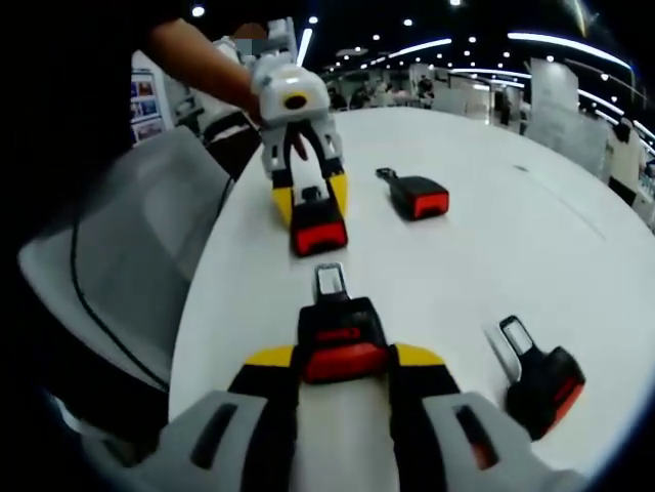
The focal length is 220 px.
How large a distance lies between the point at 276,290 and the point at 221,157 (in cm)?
115.5

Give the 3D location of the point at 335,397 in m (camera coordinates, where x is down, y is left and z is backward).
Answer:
(0.085, 0.000, -0.107)

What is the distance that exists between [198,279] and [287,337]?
5.39 inches

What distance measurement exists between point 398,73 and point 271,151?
240.62 inches

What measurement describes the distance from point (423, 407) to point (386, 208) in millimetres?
222

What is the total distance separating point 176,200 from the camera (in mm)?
270

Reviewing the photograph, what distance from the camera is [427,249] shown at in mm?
187

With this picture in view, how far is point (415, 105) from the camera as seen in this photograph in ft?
13.34

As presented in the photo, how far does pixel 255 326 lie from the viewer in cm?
15.3

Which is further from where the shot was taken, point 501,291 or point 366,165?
point 366,165

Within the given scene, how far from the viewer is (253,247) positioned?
231 millimetres

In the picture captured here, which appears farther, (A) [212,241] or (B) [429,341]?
(A) [212,241]

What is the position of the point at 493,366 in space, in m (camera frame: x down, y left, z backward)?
(0.074, -0.102, -0.098)

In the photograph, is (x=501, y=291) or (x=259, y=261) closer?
(x=501, y=291)

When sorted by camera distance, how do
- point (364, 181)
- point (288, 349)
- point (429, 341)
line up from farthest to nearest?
point (364, 181) → point (429, 341) → point (288, 349)

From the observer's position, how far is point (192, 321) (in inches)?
6.37

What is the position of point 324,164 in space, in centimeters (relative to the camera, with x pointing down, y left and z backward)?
(-9.7, 1.2, -22.6)

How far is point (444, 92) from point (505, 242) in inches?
73.61

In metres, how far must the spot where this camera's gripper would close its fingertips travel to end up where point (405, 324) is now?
0.05

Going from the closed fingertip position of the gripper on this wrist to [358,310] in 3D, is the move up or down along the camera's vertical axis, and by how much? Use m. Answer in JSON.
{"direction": "up", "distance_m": 0.028}

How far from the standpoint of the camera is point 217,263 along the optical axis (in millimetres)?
220

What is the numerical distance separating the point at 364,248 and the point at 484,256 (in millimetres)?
116

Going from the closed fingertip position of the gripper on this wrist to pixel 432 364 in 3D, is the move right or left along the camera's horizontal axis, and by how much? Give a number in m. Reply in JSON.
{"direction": "right", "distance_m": 0.038}

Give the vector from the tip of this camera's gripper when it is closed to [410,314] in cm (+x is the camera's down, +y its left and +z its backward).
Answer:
(-1.8, -4.9, -1.7)

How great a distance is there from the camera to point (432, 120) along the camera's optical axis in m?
0.78

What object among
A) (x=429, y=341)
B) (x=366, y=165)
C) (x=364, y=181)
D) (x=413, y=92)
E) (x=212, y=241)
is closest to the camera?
(x=429, y=341)

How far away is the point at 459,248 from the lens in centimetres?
18.1
